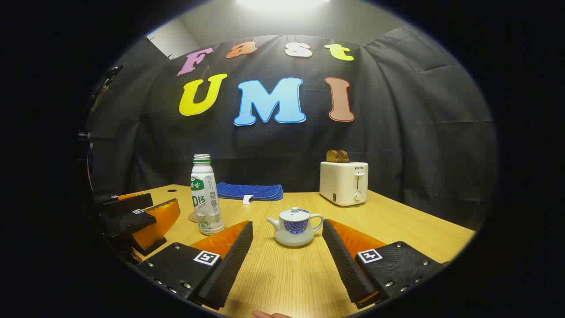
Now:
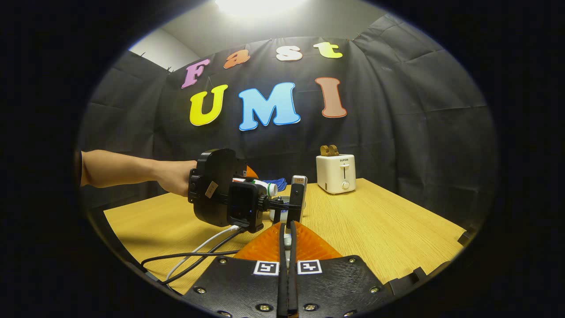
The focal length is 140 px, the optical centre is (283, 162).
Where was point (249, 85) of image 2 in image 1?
[251, 77]
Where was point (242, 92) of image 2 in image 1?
[242, 83]
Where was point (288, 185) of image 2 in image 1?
[287, 193]
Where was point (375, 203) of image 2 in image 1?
[394, 218]
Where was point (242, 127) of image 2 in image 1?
[237, 121]
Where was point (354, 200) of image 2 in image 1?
[369, 213]
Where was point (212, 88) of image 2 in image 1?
[210, 76]
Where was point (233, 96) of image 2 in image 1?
[231, 86]
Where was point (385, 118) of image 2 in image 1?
[392, 126]
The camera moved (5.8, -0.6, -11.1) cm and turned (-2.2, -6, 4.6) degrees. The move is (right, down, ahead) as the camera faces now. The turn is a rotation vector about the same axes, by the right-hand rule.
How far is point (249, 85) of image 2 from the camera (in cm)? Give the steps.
In image 1: (251, 77)
Lens distortion: too large to triangulate
Estimated depth ≈ 75.1 cm
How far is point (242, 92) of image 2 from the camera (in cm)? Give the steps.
In image 1: (242, 83)
Lens distortion: too large to triangulate
Estimated depth ≈ 75.3 cm
